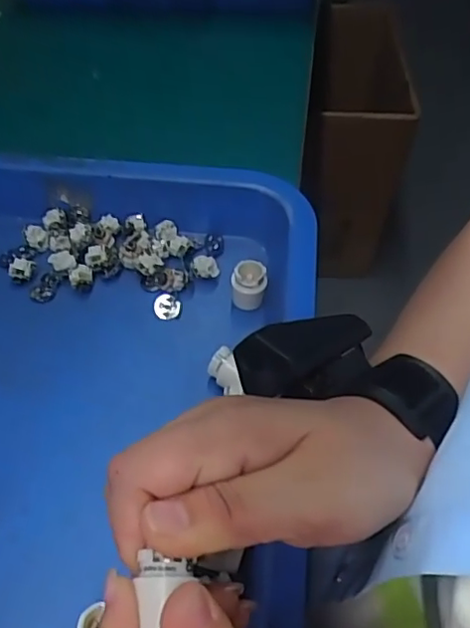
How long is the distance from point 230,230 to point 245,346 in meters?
0.165

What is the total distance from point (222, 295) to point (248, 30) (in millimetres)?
323

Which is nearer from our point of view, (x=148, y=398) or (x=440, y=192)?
(x=148, y=398)

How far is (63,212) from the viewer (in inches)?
15.83

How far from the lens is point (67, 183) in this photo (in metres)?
0.398

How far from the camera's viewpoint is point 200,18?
0.577 m

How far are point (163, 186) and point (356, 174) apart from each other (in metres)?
0.882

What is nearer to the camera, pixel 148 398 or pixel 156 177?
pixel 148 398

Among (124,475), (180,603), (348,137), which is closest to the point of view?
(180,603)

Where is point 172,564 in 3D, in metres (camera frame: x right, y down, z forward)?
(-0.019, 0.078, 0.178)

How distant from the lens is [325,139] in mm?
1109

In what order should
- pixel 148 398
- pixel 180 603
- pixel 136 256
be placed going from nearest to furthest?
1. pixel 180 603
2. pixel 148 398
3. pixel 136 256

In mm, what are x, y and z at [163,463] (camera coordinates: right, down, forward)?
(-23, 47, 184)

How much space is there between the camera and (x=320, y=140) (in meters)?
1.110

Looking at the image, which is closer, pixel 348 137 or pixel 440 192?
pixel 348 137

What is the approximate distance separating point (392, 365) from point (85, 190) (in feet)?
0.807

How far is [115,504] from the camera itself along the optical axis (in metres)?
0.185

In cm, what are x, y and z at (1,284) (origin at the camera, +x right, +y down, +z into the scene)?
(-15.0, -1.9, 37.6)

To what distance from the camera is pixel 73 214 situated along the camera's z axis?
0.407m

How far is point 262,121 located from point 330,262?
32.09 inches

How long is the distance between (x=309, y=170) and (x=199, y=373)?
897 millimetres

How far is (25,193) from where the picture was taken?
0.406 m

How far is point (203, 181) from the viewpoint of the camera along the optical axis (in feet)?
1.281
